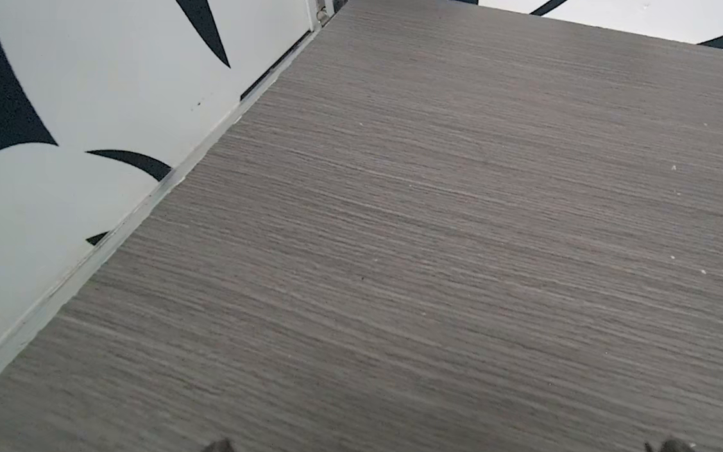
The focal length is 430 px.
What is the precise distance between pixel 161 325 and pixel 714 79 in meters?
0.396

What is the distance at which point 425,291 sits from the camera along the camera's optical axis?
0.206 metres

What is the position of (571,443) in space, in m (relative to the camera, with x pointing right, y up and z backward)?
(0.081, -0.078, -0.153)

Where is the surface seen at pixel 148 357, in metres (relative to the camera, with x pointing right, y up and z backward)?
(-0.088, -0.052, -0.205)

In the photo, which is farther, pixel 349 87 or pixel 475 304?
pixel 349 87

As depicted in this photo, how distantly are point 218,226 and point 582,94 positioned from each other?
26.0 centimetres

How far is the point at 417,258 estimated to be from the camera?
0.719 ft

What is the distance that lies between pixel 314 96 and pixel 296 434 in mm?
219

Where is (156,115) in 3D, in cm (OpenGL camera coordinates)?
(-14.0, 7.3, -33.8)

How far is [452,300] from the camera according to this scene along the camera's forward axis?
20.0 cm

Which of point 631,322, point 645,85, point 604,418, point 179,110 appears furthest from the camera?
point 179,110

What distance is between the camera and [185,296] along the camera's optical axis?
8.79 inches

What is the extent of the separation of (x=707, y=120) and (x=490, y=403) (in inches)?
9.92

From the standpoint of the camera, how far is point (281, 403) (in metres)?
0.182

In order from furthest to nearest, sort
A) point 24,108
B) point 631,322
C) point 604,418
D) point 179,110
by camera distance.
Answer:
point 179,110
point 24,108
point 631,322
point 604,418

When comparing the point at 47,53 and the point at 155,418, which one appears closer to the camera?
the point at 155,418

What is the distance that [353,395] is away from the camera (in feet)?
0.586

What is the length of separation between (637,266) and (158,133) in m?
0.327

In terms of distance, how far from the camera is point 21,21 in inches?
10.03

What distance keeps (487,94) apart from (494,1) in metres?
0.157

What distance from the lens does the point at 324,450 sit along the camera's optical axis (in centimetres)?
16.7

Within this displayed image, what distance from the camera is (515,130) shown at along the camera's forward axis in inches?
10.92
